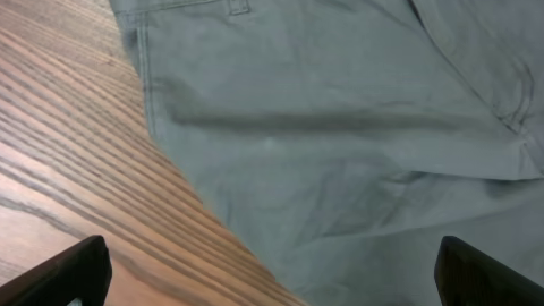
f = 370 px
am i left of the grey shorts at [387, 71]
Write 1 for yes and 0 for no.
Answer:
1
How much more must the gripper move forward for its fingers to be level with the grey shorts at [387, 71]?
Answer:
8.2 in
